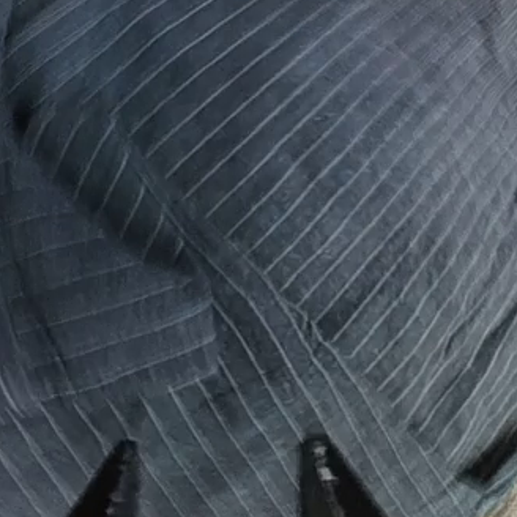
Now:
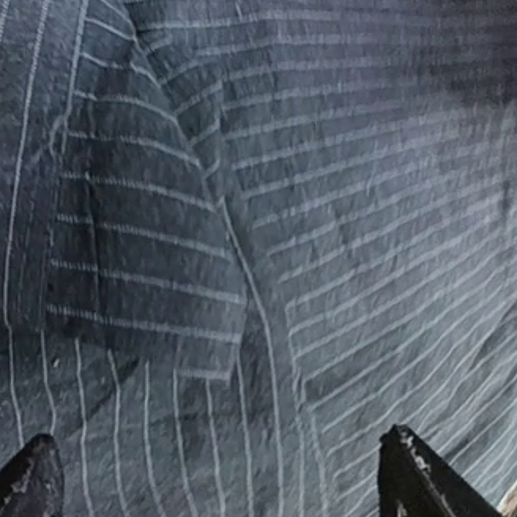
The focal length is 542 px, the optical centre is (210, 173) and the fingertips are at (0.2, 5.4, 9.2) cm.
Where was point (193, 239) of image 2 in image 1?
[121, 297]
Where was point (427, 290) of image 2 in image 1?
[425, 175]
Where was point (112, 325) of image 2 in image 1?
[87, 391]
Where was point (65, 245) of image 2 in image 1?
[30, 350]
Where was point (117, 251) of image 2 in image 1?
[67, 338]
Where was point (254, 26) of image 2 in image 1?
[134, 32]
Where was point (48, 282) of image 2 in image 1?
[32, 381]
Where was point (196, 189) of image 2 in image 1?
[106, 260]
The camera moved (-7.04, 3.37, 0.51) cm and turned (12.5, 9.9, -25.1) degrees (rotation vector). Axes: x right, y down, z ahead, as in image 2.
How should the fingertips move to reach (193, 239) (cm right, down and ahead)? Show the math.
In image 1: (121, 297)
Lens distortion: small
Without the rotation = (121, 297) rotated by (-12.5, -9.9, 25.1) degrees = (-65, 357)
Shift in x = -65 - 193 = -258 px
Pixels from centre = -65 - 210 = -275 px
Depth = (focal length * move right - pixels from centre * move ahead) / shift = (542 * (-7.04) - (-275) * 0.51) / (-258) = (-3815.68 - (-140.25)) / (-258) = -3675.43 / (-258) = 14.2 cm
Right of the camera = (x - centre x) * depth / focal length = (193 - 210) * 14.2 / 542 = -0.4 cm
Down from the camera = (y - centre y) * depth / focal length = (239 - 173) * 14.2 / 542 = 1.7 cm
Offset = (right, down, depth) - fingertips = (-0.4, 1.7, 14.2) - (0.2, 5.4, 9.2) = (-0.6, -3.7, 5.0) cm
Between the fingers? no
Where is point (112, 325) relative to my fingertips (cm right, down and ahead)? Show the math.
In image 1: (87, 391)
Lens distortion: large, but it mostly cancels out here
Without the rotation = (87, 391) rotated by (-12.5, -9.9, 25.1) degrees = (-163, 450)
Shift in x = -163 - 112 = -275 px
Pixels from centre = -163 - 210 = -373 px
Depth = (focal length * move right - pixels from centre * move ahead) / shift = (542 * (-7.04) - (-373) * 0.51) / (-275) = (-3815.68 - (-190.23)) / (-275) = -3625.45 / (-275) = 13.2 cm
Right of the camera = (x - centre x) * depth / focal length = (112 - 210) * 13.2 / 542 = -2.4 cm
Down from the camera = (y - centre y) * depth / focal length = (325 - 173) * 13.2 / 542 = 3.7 cm
Offset = (right, down, depth) - fingertips = (-2.4, 3.7, 13.2) - (0.2, 5.4, 9.2) = (-2.6, -1.7, 4.0) cm
Between the fingers? no
